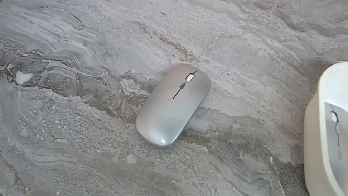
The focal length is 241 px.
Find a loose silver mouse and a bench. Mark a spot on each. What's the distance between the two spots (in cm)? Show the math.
Loose silver mouse: at (173, 106), depth ≈ 27.2 cm
Bench: at (80, 42), depth ≈ 34.5 cm
Gap in the image plane ≈ 16.1 cm
Depth gap = 34.5 - 27.2 = 7.3 cm
Distance = √(gap in the image plane² + depth gap²) = √(16.1² + 7.3²) = 17.7 cm
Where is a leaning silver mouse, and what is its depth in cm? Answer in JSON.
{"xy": [344, 151], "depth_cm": 25.5}
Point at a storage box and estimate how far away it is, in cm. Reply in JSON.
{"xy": [311, 145], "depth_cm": 24.2}
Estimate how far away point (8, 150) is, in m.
0.259
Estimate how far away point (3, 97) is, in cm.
29.2
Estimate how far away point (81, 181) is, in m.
0.248
